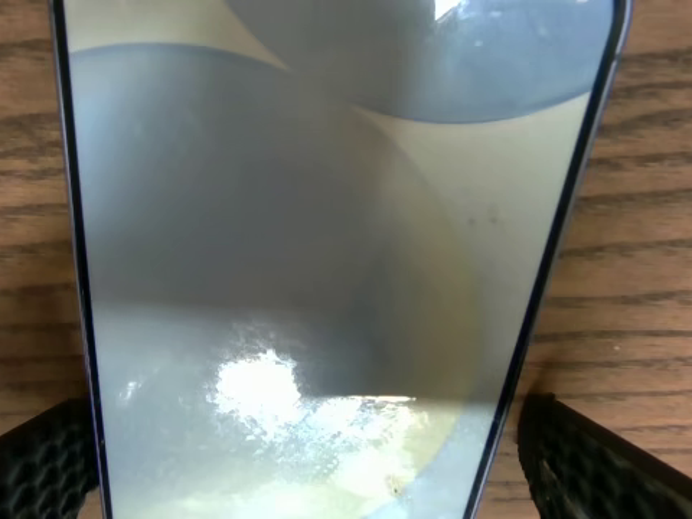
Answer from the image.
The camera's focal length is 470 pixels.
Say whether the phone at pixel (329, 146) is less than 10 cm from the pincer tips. yep
